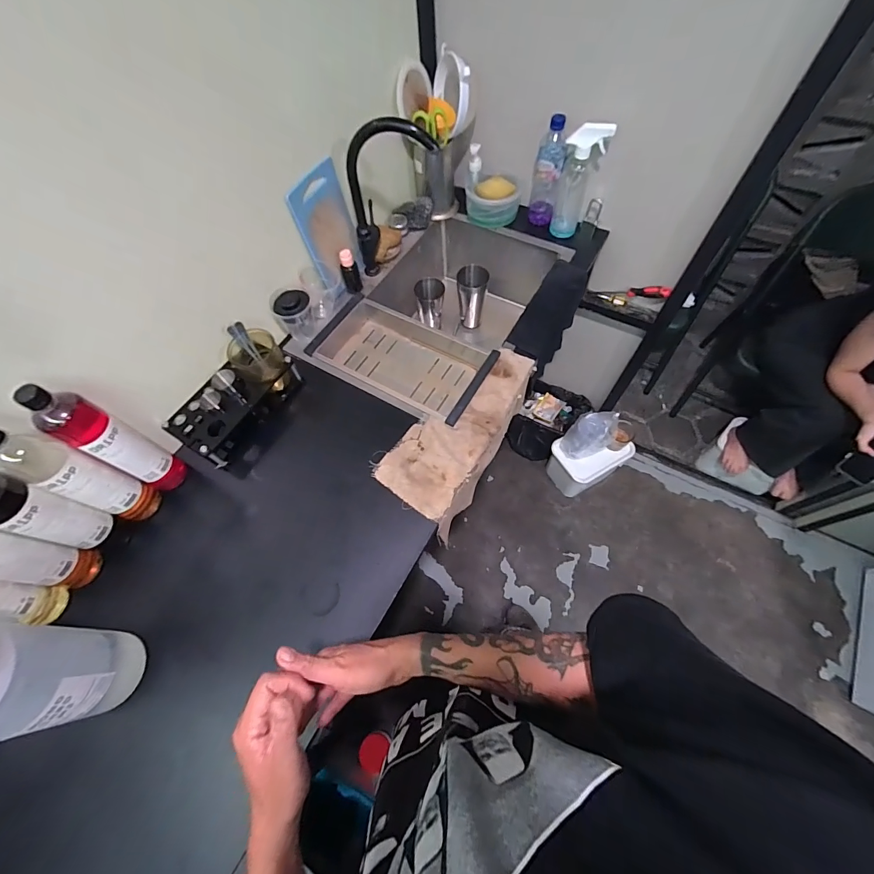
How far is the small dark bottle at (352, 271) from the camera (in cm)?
92.2
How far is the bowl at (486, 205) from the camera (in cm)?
103.3
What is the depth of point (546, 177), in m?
0.92
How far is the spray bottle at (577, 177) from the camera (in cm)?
91.7
